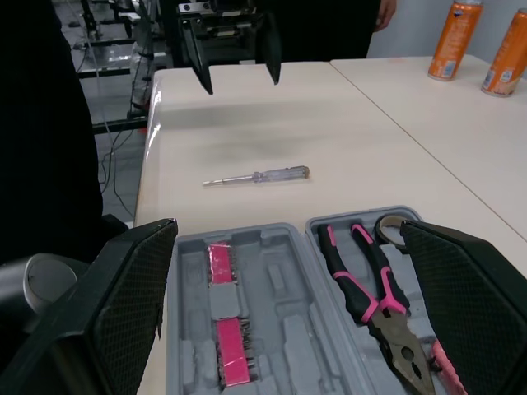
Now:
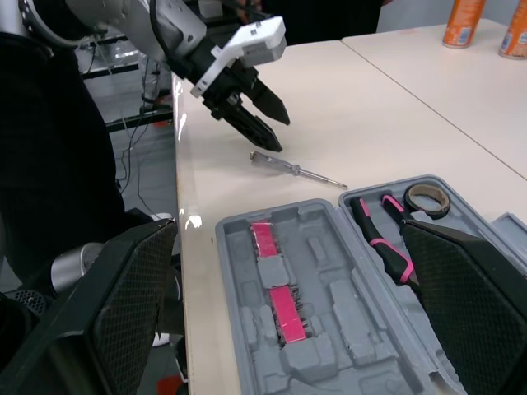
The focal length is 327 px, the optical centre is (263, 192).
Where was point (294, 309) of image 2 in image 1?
[241, 346]
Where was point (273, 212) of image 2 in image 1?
[234, 234]
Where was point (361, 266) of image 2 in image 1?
[320, 300]
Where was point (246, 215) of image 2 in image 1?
[205, 234]
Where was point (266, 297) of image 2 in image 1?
[212, 330]
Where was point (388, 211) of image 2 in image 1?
[357, 242]
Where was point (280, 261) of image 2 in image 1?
[233, 289]
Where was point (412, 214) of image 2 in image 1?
[381, 246]
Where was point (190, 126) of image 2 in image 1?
[163, 134]
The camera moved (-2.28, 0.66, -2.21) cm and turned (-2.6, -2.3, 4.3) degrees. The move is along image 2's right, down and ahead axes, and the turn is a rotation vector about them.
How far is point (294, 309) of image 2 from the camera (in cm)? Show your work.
In image 1: (241, 346)
Lens distortion: small
Without the rotation = (241, 346) rotated by (2.6, 2.3, -4.3) degrees = (265, 329)
Shift in x = 265 − 294 = -29 px
Pixels from centre = 265 − 263 = 2 px
Depth = (focal length × move right − pixels from centre × move ahead) / shift = (327 × (-2.28) − 2 × (-2.21)) / (-29) = (-745.56 − (-4.42)) / (-29) = -741.14 / (-29) = 25.6 cm
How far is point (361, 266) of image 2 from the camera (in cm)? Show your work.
In image 1: (320, 300)
Lens distortion: small
Without the rotation = (320, 300) rotated by (2.6, 2.3, -4.3) degrees = (340, 280)
Shift in x = 340 − 361 = -21 px
Pixels from centre = 340 − 263 = 77 px
Depth = (focal length × move right − pixels from centre × move ahead) / shift = (327 × (-2.28) − 77 × (-2.21)) / (-21) = (-745.56 − (-170.17)) / (-21) = -575.39 / (-21) = 27.4 cm
